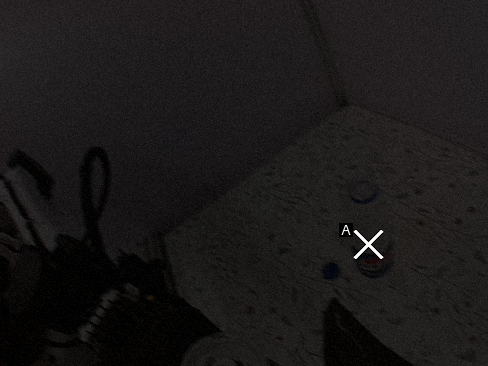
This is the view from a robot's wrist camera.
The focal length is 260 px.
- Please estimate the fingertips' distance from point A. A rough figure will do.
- 9 inches
